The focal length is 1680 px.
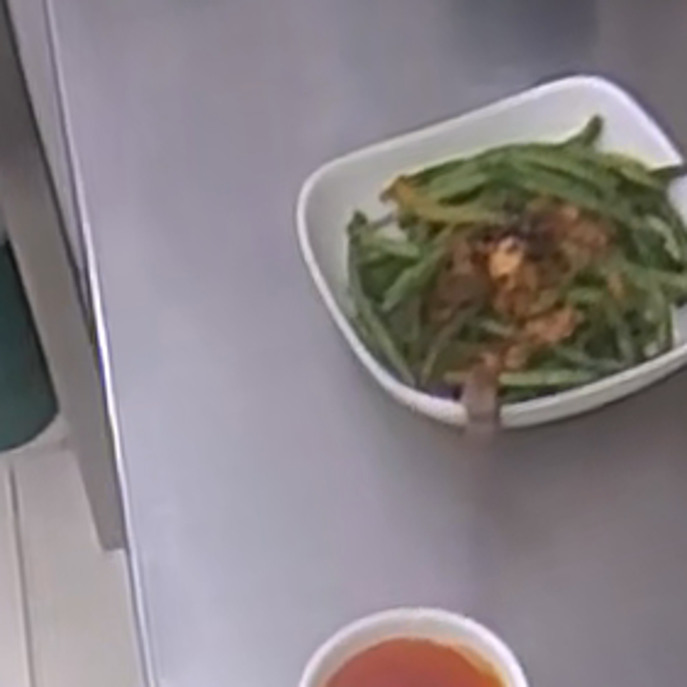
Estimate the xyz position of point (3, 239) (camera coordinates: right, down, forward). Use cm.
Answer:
(-27.1, -8.2, 134.6)

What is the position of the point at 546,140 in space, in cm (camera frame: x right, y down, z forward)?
(8.1, -8.1, 68.0)

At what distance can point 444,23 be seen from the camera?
97.6 centimetres

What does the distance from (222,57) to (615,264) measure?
1.485 feet

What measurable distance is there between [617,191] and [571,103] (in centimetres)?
4.5

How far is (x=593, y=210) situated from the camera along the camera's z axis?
25.45 inches

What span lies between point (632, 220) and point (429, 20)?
0.357 metres

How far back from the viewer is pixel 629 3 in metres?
0.968

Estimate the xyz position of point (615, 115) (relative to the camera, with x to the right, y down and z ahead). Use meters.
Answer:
(0.109, -0.091, 0.682)

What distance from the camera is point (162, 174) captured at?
3.599ft

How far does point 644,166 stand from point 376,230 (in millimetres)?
108

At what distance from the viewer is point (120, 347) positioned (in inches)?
46.19

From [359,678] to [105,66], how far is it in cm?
59.6

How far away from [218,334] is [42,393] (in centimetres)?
36.3

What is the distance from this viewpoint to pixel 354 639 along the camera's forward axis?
1.809 feet

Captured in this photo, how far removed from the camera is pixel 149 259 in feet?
3.737

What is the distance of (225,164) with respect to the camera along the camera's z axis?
1075 mm

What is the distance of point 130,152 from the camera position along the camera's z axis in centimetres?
109.7
